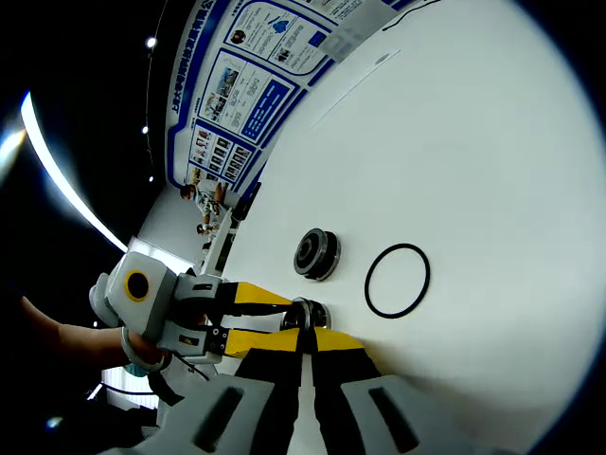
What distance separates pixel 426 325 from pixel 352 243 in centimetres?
8.5

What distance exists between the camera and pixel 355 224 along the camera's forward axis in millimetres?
154

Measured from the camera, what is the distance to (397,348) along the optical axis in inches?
3.17

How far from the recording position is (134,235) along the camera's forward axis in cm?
325.3

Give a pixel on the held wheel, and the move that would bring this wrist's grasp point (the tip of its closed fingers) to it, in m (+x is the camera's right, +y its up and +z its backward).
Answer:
(308,310), offset (-0.003, 0.010, -0.003)

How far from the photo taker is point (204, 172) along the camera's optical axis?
330.4 centimetres

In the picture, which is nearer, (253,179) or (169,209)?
(253,179)

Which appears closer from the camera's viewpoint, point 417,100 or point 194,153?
point 417,100

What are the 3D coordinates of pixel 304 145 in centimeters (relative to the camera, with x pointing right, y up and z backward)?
(-0.5, 19.6, -41.5)

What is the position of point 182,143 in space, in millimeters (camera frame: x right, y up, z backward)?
(-2121, 1542, -2687)

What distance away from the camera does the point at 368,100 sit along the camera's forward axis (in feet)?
0.775

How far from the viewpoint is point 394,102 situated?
17.5cm

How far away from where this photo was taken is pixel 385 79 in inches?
8.58

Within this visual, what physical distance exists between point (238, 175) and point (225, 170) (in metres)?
0.249

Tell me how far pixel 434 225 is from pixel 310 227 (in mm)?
143

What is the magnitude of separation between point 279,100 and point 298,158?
209.9 centimetres

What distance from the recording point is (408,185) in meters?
0.121

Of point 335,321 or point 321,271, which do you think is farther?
point 321,271

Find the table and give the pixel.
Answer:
[492,142]
